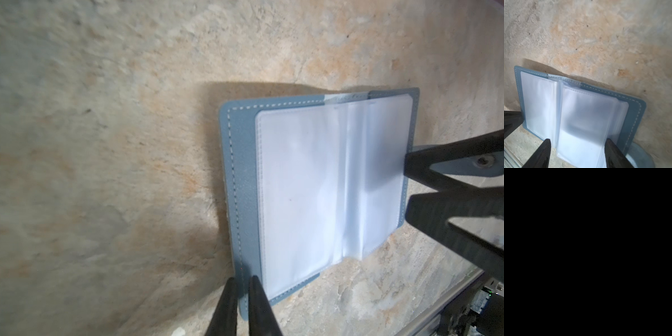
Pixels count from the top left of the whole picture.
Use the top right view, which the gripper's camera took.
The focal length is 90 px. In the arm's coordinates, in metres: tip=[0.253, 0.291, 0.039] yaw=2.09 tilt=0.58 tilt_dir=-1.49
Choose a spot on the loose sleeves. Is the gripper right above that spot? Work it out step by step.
Loose sleeves: at (584, 116)
Where the gripper would land: (581, 136)
Offset right in the image ≈ 0.003 m
Offset up in the image ≈ 0.024 m
Image right, in the arm's axes = (cos(yaw), sin(yaw)) = (cos(2.09), sin(2.09)) = (-0.496, 0.868)
Image up, in the arm's axes = (-sin(yaw), cos(yaw)) = (-0.868, -0.496)
Move = offset right × image right + offset up × image up = 0.003 × (-0.496, 0.868) + 0.024 × (-0.868, -0.496) = (-0.022, -0.009) m
New position = tip + move = (0.253, 0.291) + (-0.022, -0.009) = (0.231, 0.282) m
Distance to move = √((-0.022)² + (-0.009)²) = 0.024 m
Lined up (within 0.02 m)? 0.024 ≥ 0.02, so no
